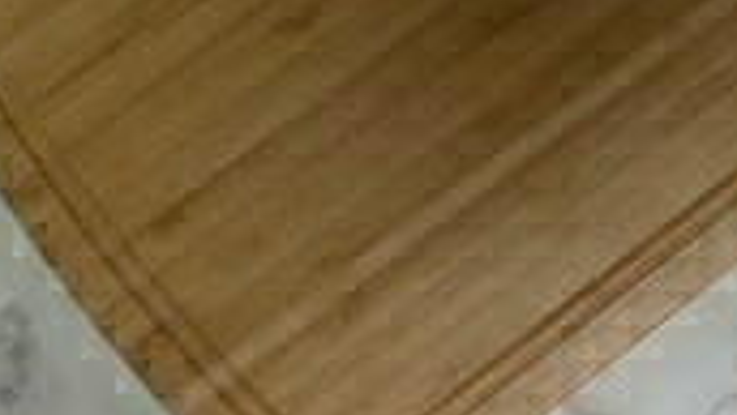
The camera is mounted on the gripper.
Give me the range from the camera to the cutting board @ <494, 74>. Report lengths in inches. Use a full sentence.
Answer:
The cutting board @ <494, 74> appears at a camera distance of 17.5 inches.
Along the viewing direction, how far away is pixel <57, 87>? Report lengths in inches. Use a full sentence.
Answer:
Pixel <57, 87> has a depth from the camera of 18.5 inches.
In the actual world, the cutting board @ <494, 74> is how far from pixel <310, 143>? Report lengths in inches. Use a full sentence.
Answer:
From the cutting board @ <494, 74> to pixel <310, 143> it is 2.6 inches.
